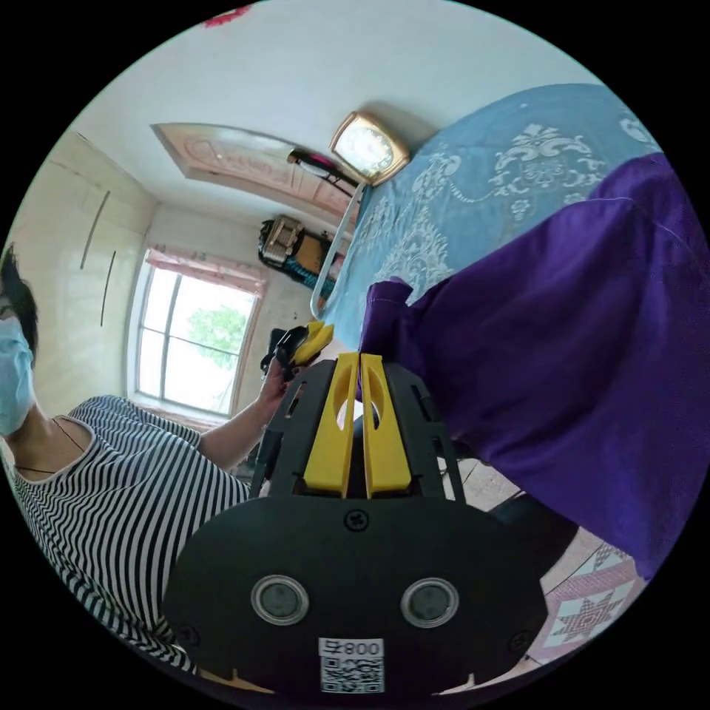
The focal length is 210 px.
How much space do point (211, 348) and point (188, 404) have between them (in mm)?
1228

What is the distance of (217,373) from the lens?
3.15 meters

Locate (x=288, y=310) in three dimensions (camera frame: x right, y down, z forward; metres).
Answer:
(-1.142, -0.815, 3.186)

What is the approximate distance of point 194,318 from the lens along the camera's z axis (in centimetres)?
273.6

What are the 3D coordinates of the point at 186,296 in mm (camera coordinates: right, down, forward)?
(-2791, -1041, 2572)

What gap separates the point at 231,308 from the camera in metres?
2.91

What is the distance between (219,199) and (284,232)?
3.356ft

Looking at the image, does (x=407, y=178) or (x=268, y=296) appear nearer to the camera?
(x=407, y=178)

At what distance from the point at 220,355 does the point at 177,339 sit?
2.718 feet

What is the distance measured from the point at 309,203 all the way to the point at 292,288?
1.51 meters

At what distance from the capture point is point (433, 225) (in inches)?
19.60

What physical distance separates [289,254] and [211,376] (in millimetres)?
2517

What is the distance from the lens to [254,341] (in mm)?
3131

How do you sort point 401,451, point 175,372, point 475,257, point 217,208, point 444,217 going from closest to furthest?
point 401,451, point 475,257, point 444,217, point 217,208, point 175,372

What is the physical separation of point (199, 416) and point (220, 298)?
212.9 cm

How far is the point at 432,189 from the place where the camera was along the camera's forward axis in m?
0.52

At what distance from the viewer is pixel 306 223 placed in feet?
6.91

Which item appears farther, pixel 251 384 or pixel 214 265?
pixel 251 384

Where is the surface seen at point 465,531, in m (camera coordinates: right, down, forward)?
(0.028, 0.046, 0.040)

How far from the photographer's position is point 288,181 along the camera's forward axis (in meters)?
1.38

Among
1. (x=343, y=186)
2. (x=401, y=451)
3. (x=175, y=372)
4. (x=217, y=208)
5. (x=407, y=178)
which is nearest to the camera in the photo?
(x=401, y=451)

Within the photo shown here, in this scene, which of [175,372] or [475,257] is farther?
[175,372]

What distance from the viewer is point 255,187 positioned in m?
1.51
